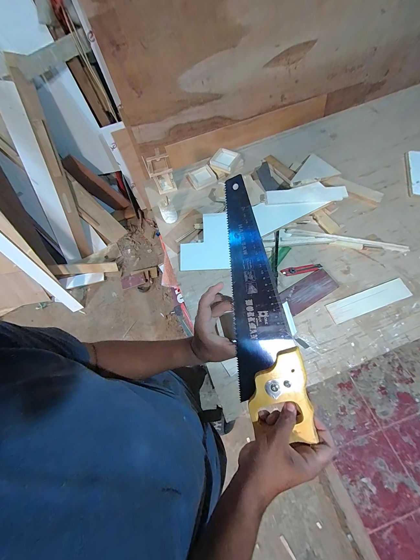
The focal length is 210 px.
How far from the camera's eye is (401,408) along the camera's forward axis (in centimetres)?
109.9

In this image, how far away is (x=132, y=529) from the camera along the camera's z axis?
0.18m

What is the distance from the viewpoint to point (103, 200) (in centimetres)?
188.3

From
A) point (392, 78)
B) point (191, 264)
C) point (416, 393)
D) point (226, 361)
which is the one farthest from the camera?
point (392, 78)

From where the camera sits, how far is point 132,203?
1938 mm

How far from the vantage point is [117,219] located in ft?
6.44

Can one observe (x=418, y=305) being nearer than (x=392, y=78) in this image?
Yes

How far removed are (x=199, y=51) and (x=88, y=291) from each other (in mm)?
1755

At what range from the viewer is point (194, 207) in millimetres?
1001

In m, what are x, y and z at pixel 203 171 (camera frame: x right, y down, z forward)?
(-0.032, -0.552, 1.049)

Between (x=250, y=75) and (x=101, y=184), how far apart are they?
137.8 centimetres

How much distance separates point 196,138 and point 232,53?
1.493ft

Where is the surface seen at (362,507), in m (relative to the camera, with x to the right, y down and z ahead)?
(0.700, 1.045, 0.950)

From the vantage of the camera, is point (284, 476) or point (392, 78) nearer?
point (284, 476)

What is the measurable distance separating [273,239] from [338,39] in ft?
4.91

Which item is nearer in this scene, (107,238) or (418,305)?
(418,305)

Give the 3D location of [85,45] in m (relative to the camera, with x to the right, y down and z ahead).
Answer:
(-0.685, -1.291, 1.140)

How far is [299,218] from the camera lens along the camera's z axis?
85.7 cm

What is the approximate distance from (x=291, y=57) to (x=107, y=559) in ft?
6.66

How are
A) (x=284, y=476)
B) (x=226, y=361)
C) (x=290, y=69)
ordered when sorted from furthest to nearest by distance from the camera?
1. (x=290, y=69)
2. (x=226, y=361)
3. (x=284, y=476)

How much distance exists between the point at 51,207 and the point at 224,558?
208.4 cm

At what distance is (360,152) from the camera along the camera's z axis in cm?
102.3

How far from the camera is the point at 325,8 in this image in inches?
47.01
